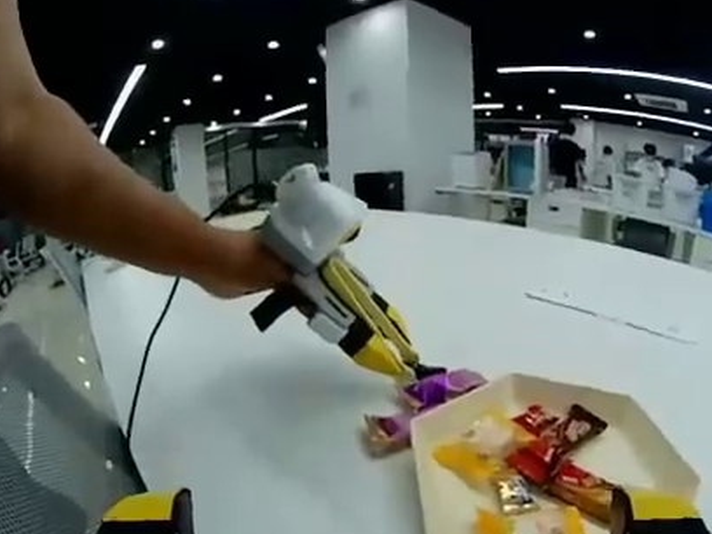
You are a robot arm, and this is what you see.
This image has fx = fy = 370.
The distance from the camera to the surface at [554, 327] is 44.5 cm.
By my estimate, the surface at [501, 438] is 23.1 cm from the camera.
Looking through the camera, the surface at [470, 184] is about 269.2 cm away.
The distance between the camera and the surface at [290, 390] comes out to 35.7 cm.
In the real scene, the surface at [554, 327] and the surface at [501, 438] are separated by 27.5 cm, point to point.
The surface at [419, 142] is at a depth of 290.5 cm.
